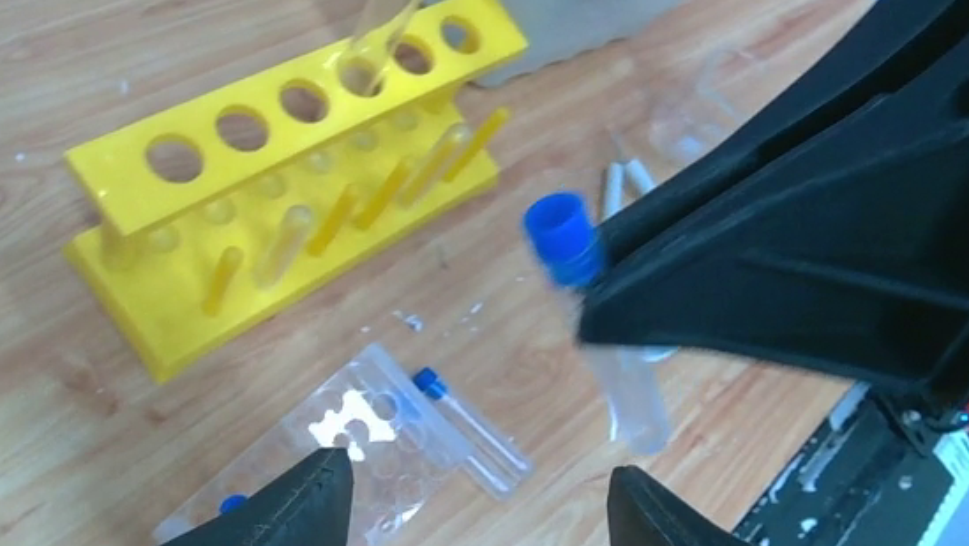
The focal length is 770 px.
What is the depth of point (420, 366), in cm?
42.3
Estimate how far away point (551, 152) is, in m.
0.504
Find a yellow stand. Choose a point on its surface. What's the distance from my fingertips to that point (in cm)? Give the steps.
Where the fingertips would meet: at (475, 474), depth ≈ 14.9 cm
Yellow stand: at (244, 219), depth ≈ 38.5 cm
Forward = object depth - fingertip depth = 38.5 - 14.9 = 23.6 cm
Right of the fingertips ≈ -11.8 cm
Down from the fingertips ≈ -9.9 cm
Distance = √(forward² + right² + down²) = √(23.6² + (-11.8)² + (-9.9)²) = 28.2 cm
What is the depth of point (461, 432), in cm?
42.1
